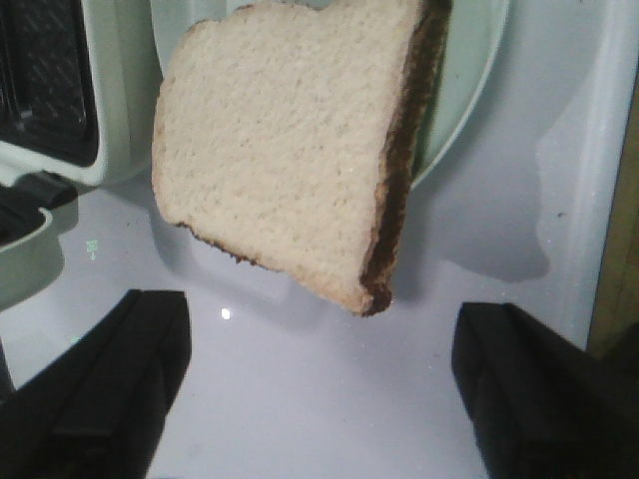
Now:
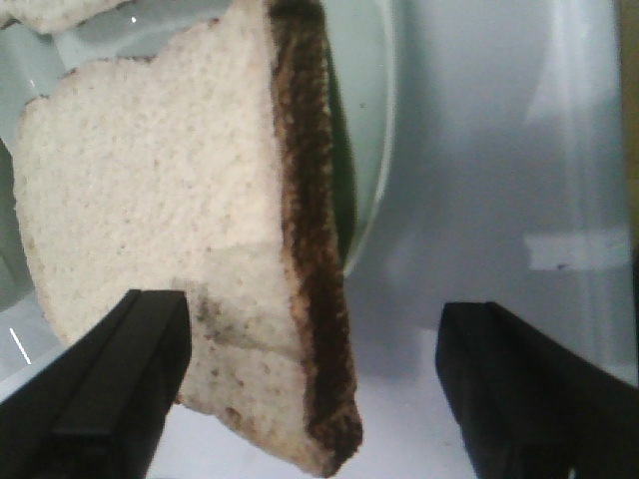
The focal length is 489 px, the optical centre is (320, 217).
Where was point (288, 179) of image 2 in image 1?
[401, 104]
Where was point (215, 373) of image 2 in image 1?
[295, 239]
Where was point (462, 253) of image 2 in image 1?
[496, 201]
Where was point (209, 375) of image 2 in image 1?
[289, 241]
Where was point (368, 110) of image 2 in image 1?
[461, 80]
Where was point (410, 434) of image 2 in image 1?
[409, 350]
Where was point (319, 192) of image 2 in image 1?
[415, 123]
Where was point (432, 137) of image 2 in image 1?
[500, 110]
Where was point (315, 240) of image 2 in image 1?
[402, 154]
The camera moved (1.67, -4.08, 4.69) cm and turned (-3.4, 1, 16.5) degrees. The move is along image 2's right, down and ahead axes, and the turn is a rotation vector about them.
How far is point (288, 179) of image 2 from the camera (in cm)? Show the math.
In image 1: (401, 104)
Lens distortion: small
Corrected for the turn = (401, 104) rotated by (3.4, -1, -16.5) degrees = (354, 56)
Parallax in y = 56 - 179 = -123 px
Pixels from centre = 56 - 217 = -161 px
Depth = (focal length × move down - pixels from centre × move ahead) / parallax = (489 × (-4.08) - (-161) × 4.69) / (-123) = (-1995.12 - (-755.09)) / (-123) = -1240.03 / (-123) = 10.1 cm
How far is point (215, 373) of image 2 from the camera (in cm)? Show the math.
In image 1: (295, 239)
Lens distortion: small
Corrected for the turn = (295, 239) rotated by (3.4, -1, -16.5) degrees = (290, 218)
Parallax in y = 218 - 373 = -155 px
Pixels from centre = 218 - 217 = 1 px
Depth = (focal length × move down - pixels from centre × move ahead) / parallax = (489 × (-4.08) - 1 × 4.69) / (-155) = (-1995.12 - 4.69) / (-155) = -1999.81 / (-155) = 12.9 cm
